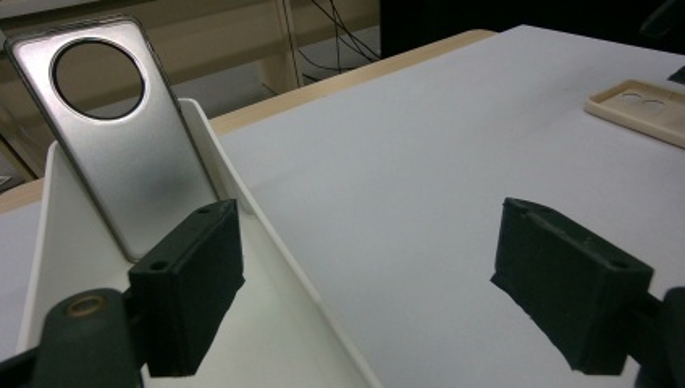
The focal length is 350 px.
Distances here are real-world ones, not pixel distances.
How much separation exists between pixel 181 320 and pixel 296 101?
1.566 ft

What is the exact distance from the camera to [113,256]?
0.243 metres

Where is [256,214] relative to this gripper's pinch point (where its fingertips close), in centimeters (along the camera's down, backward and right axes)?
(0.1, -4.0, -4.7)

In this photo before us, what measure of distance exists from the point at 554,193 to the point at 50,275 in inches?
13.16

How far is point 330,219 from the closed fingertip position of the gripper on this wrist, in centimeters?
17.6

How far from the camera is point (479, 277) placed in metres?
0.232

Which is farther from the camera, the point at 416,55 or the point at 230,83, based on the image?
the point at 230,83

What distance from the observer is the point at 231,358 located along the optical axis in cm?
20.5

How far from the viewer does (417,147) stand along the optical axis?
35.4 cm

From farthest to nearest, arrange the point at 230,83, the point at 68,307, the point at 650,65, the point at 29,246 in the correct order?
the point at 230,83
the point at 650,65
the point at 29,246
the point at 68,307

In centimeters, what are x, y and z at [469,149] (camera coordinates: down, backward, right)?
(-4.4, -34.4, 12.5)

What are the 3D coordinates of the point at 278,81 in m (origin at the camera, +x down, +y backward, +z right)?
(-0.635, -1.969, -0.356)

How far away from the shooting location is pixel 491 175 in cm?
31.0

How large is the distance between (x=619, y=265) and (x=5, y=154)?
1.857 meters

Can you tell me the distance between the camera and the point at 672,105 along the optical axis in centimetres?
36.0

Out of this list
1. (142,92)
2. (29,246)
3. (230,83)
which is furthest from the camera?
(230,83)

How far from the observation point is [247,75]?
2.414 m

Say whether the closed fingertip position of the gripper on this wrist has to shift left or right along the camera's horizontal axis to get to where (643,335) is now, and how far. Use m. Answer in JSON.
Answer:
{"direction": "right", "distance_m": 0.046}

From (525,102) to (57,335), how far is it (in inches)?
17.81

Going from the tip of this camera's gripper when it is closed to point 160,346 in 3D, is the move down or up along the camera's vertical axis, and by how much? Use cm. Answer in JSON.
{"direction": "down", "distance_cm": 2.2}

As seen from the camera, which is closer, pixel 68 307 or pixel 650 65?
pixel 68 307

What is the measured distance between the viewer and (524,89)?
426 mm

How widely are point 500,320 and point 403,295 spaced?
2.31 inches

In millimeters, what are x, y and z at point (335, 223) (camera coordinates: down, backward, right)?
(24, -283, -6)

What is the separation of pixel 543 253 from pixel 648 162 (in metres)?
0.316

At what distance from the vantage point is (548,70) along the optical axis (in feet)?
1.503

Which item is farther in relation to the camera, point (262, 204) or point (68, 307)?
point (262, 204)
